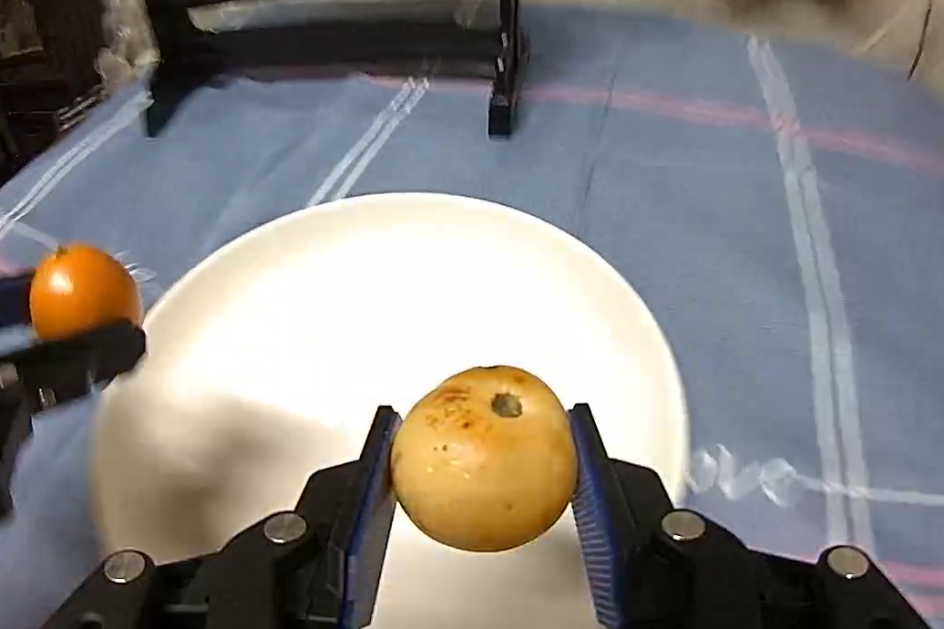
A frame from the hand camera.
Input: how wide the tan speckled fruit seen at <486, 448> is, in centimeters? Use a full sentence.
Output: A gripper closing on the tan speckled fruit seen at <486, 448> needs an opening of about 3 centimeters.
Input: Which would the camera see as farther away: the tan speckled fruit seen at <486, 448> or the black stand seen at <446, 44>? Use a full sentence.
Output: Between the tan speckled fruit seen at <486, 448> and the black stand seen at <446, 44>, the object deeper in the scene is the black stand.
Input: Give the depth of the orange tomato seen at <81, 287> relative to the camera. I need it in centimeters. Use a full sentence.
Output: In camera coordinates, the orange tomato seen at <81, 287> has a depth of 13 centimeters.
Input: Depth reading at the white plate, in centimeters? Use a full sentence.
Output: From the viewpoint of this photo, the white plate is 28 centimeters away.
